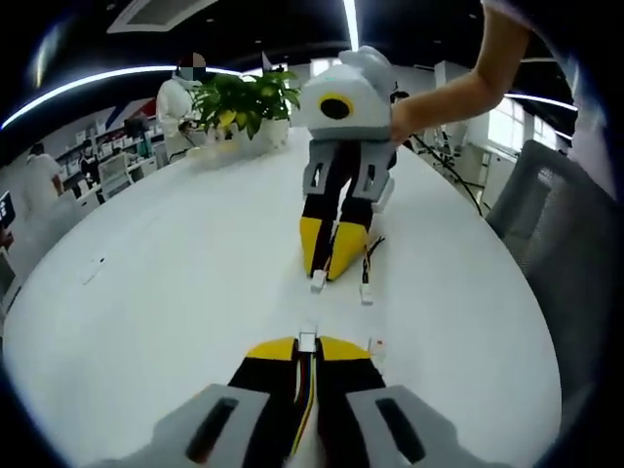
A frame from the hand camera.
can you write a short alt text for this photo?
two grippers with yellow tips hold small white pieces with wires over a white table in an office-like room.
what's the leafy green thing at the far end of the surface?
a plant
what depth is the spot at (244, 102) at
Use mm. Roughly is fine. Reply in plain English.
From the lens, the spot at (244, 102) is about 488mm away.
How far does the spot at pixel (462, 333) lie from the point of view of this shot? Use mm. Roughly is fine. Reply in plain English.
The camera's distance to the spot at pixel (462, 333) comes out to 110mm.
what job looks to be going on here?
handling small wired connectors, maybe to join them
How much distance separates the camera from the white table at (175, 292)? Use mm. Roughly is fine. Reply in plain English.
The distance between the lens and the white table at (175, 292) is 159mm.
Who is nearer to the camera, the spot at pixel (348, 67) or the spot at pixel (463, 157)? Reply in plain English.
Between the spot at pixel (463, 157) and the spot at pixel (348, 67), the nearer to the camera turns out to be the spot at pixel (348, 67).
